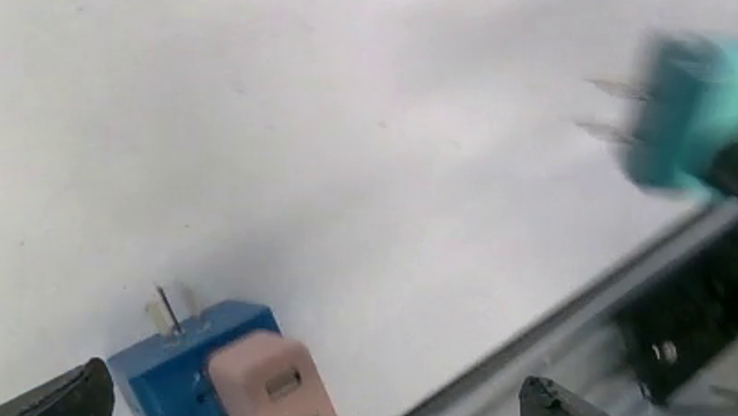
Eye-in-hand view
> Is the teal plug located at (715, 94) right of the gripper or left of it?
right
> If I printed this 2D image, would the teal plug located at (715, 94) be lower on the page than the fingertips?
no
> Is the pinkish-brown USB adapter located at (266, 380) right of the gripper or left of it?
left
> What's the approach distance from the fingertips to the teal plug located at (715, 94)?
79 mm
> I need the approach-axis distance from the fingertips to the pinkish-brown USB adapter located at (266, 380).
42 mm
